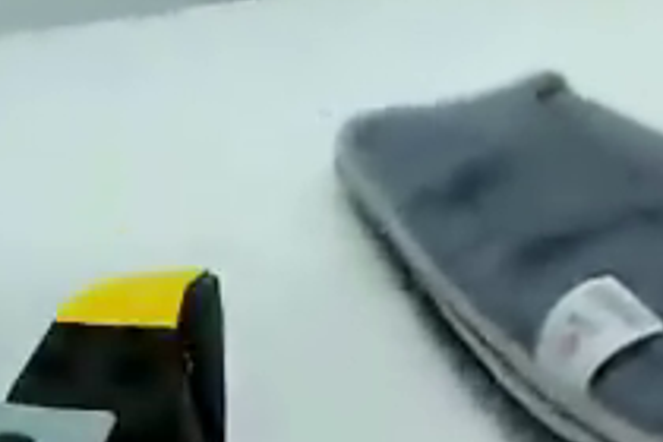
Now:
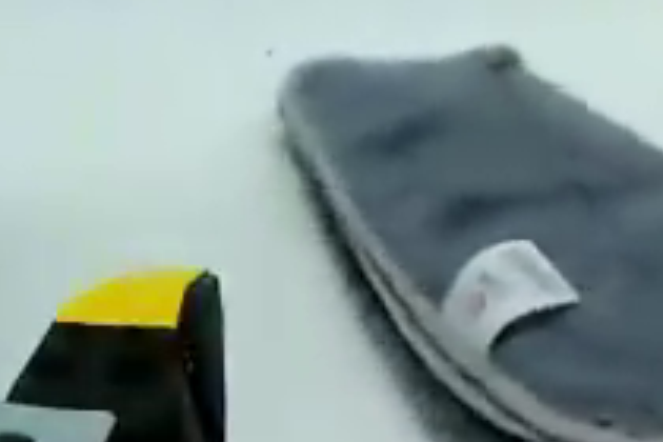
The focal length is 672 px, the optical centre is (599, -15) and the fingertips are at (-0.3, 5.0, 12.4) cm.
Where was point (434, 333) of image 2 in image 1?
[529, 376]
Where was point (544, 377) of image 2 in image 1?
[644, 408]
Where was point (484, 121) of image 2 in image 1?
[544, 155]
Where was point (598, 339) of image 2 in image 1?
out of view
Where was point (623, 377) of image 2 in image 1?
out of view
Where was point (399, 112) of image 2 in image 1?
[458, 156]
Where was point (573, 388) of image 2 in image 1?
out of view
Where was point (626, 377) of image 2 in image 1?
out of view
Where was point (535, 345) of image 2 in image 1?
[631, 378]
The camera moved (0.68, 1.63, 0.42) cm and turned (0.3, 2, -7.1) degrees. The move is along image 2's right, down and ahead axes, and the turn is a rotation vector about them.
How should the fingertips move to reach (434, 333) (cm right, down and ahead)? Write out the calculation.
Match in image 1: (529, 376)
Lens distortion: too large to triangulate
Depth ~ 18.9 cm
Right of the camera ~ -5.3 cm
Down from the camera ~ 11.1 cm
From the fingertips = (right, down, depth) - fingertips = (-5.3, 11.1, 18.9) - (-0.3, 5.0, 12.4) = (-5.0, 6.1, 6.5) cm
Between the fingers? no
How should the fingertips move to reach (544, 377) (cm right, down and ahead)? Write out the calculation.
Match in image 1: (644, 408)
Lens distortion: too large to triangulate
Depth ~ 17.0 cm
Right of the camera ~ -1.6 cm
Down from the camera ~ 11.3 cm
From the fingertips = (right, down, depth) - fingertips = (-1.6, 11.3, 17.0) - (-0.3, 5.0, 12.4) = (-1.3, 6.3, 4.6) cm
Between the fingers? no
